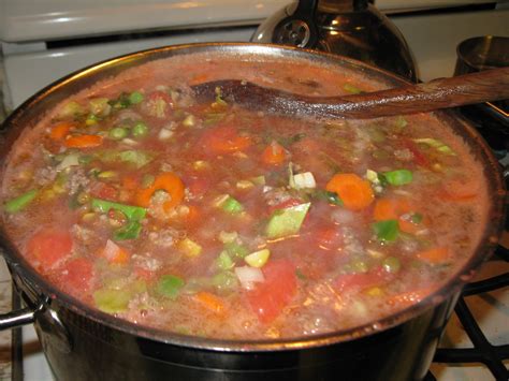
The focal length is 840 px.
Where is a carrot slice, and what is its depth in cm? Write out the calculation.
Pixel: (165, 186)
Edges: (136, 199), (183, 184)
Span in pixels = √((183 − 136)² + (199 − 184)²) = 49 px
Physical span ≈ 2.9 cm
Depth = focal length × physical span / span in pixels = 840 × 2.9 / 49 = 49.7 cm
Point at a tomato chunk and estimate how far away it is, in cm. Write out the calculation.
Pixel: (274, 290)
Edges: (259, 319), (288, 261)
Span in pixels = √((288 − 259)² + (319 − 261)²) = 65 px
Physical span ≈ 3.4 cm
Depth = focal length × physical span / span in pixels = 840 × 3.4 / 65 = 43.9 cm
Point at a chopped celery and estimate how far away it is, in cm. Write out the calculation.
Pixel: (120, 207)
Edges: (91, 202), (145, 215)
Span in pixels = √((145 − 91)² + (215 − 202)²) = 56 px
Physical span ≈ 3.1 cm
Depth = focal length × physical span / span in pixels = 840 × 3.1 / 56 = 46.5 cm
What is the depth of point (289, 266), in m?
0.45
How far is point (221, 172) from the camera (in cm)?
51.8
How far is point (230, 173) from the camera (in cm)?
51.7
